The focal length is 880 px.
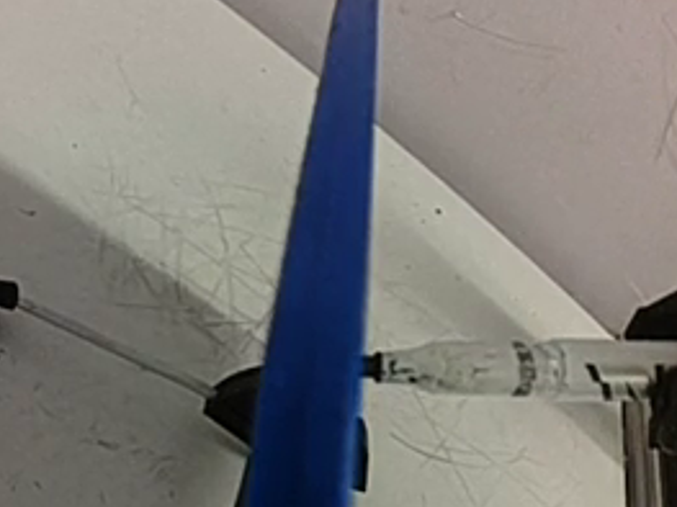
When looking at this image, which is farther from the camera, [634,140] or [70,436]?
[634,140]

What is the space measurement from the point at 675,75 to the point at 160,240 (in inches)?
18.54

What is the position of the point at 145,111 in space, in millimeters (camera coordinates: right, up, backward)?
(-111, 84, -498)

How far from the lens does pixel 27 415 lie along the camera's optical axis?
287 mm

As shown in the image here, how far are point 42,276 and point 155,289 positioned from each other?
0.187 feet

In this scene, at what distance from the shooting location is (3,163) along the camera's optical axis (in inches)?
14.97

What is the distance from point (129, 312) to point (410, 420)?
0.513 feet

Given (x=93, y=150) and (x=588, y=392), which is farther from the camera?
(x=93, y=150)

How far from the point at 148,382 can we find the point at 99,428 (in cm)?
3.8

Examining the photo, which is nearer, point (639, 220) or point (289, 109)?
point (289, 109)

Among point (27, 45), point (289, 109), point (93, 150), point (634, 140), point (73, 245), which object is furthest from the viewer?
point (634, 140)

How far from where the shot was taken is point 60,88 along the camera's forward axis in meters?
0.459

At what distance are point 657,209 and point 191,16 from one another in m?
0.414

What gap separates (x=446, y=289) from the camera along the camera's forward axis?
57.9 cm

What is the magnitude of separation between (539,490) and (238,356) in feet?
0.651

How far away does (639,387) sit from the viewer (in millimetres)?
138

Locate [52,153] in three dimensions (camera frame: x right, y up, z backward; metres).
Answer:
(-0.138, 0.051, -0.411)

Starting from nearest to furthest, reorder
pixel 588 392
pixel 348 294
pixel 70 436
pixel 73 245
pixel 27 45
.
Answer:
1. pixel 348 294
2. pixel 588 392
3. pixel 70 436
4. pixel 73 245
5. pixel 27 45

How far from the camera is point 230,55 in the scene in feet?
2.112

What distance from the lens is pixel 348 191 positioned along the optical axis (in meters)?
0.063

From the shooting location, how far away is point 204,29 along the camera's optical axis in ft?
2.128

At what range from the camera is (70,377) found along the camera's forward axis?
31.3cm

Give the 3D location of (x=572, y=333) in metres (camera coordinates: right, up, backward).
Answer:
(0.185, -0.060, -0.675)
